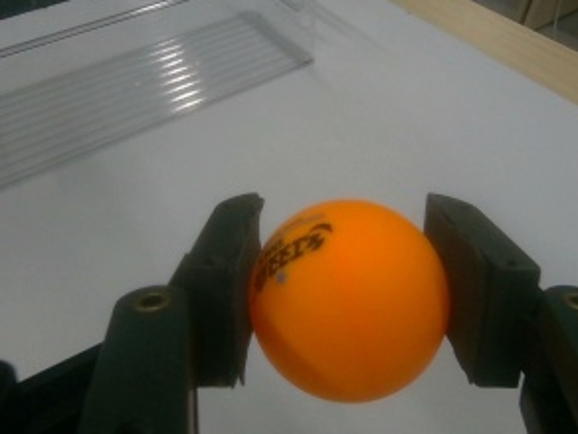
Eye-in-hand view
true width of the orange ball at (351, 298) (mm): 36
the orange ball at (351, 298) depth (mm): 69
